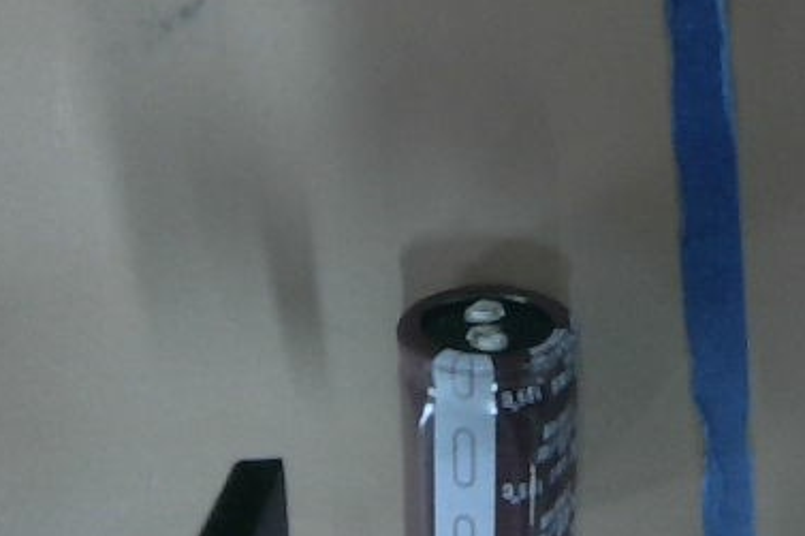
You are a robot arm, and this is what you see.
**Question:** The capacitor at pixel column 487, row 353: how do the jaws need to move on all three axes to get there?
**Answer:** 10 mm left / 24 mm up / 3 mm back

